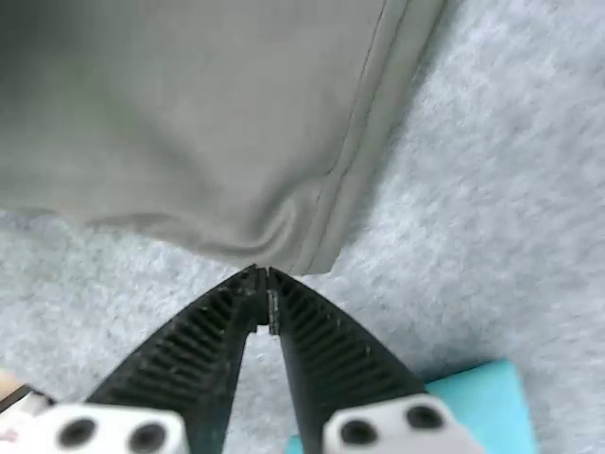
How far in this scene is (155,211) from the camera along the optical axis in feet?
0.62

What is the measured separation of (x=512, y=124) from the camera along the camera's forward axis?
16.7cm

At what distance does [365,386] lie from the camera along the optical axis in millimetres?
87

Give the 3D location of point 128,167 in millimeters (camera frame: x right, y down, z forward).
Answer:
(-71, -22, 180)

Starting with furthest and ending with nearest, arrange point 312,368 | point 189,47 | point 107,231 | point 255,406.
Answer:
1. point 255,406
2. point 107,231
3. point 189,47
4. point 312,368

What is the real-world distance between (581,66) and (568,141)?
0.092 feet

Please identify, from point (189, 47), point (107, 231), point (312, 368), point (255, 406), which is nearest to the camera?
point (312, 368)

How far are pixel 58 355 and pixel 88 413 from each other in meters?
0.18

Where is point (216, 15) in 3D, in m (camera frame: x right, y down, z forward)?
(-0.029, -0.074, 0.155)

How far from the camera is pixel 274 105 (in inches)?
6.64

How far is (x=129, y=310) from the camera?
214 mm

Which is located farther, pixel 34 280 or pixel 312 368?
pixel 34 280

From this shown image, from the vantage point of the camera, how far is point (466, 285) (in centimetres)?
20.4

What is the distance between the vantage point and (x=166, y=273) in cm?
20.6

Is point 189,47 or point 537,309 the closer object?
point 189,47

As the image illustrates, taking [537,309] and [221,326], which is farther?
[537,309]

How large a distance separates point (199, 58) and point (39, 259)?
125 millimetres

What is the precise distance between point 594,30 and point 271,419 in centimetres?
24.0

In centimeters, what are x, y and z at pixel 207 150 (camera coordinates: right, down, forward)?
(-3.7, -2.9, 17.8)

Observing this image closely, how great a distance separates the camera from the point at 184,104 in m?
0.17

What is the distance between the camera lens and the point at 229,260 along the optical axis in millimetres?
199

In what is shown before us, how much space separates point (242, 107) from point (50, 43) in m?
0.07

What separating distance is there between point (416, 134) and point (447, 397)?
0.14m
